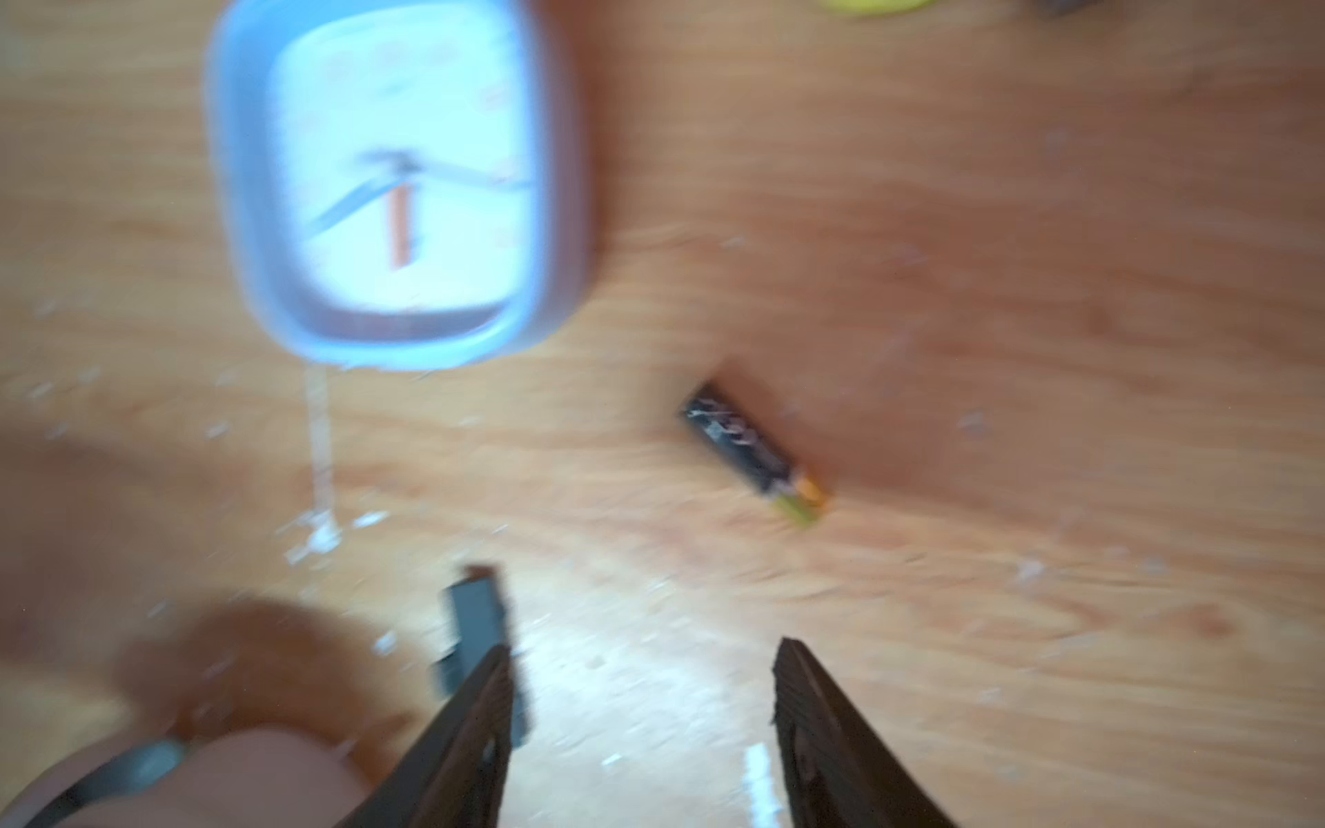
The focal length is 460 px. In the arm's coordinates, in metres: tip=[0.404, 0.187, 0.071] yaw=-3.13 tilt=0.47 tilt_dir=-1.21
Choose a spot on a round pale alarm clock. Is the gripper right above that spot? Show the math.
Round pale alarm clock: at (397, 153)
Spot straight below the gripper: (681, 567)
Offset right in the image ≈ -0.071 m
Offset up in the image ≈ 0.112 m
Image right, in the arm's axes = (cos(yaw), sin(yaw)) = (cos(-3.13), sin(-3.13)) = (-1.000, -0.012)
Image up, in the arm's axes = (-sin(yaw), cos(yaw)) = (0.012, -1.000)
Move = offset right · image right + offset up · image up = -0.071 · (-1.000, -0.012) + 0.112 · (0.012, -1.000) = (0.072, -0.111) m
Goal = tip + move = (0.404, 0.187) + (0.072, -0.111) = (0.476, 0.076) m
Length of the move = √(0.072² + (-0.111)²) = 0.132 m
Lined up (within 0.02 m)? 0.132 ≥ 0.02, so no
